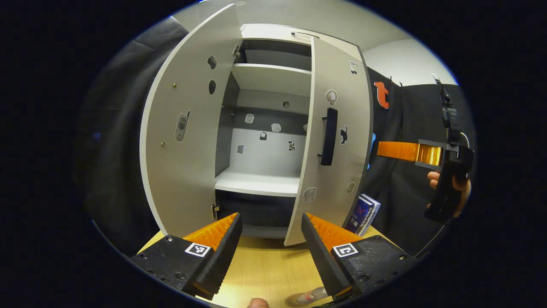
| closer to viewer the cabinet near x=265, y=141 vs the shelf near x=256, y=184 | shelf |
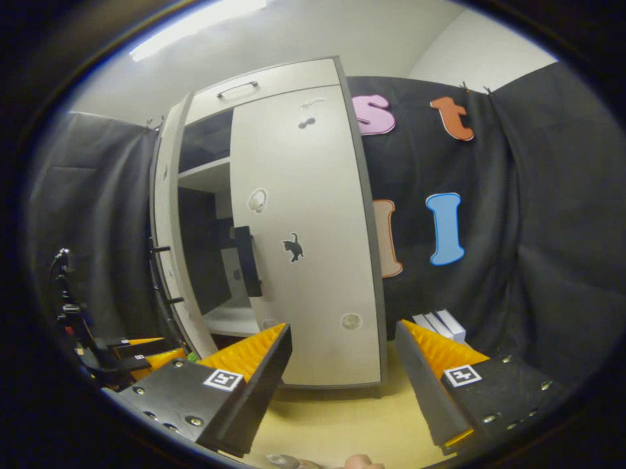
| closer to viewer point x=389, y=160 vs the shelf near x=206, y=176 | shelf near x=206, y=176 |
